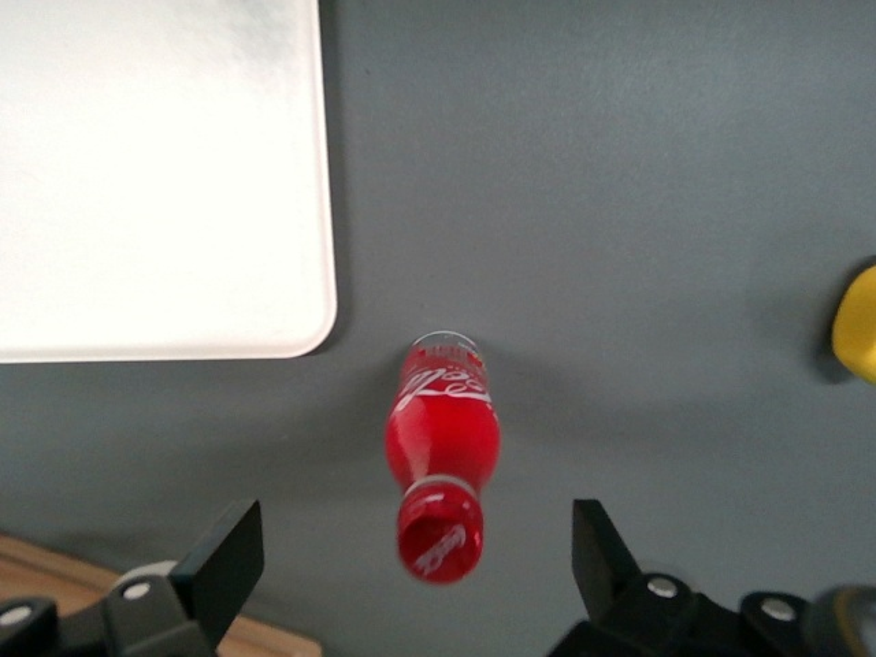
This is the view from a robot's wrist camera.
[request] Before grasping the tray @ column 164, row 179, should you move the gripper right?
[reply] No.
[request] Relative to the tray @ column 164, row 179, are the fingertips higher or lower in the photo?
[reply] Lower.
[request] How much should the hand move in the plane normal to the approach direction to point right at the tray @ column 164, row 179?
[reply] Left 0.155 m / up 0.120 m.
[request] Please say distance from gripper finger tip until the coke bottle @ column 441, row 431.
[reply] roughly 0.055 m
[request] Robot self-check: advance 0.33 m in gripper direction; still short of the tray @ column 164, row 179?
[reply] No.
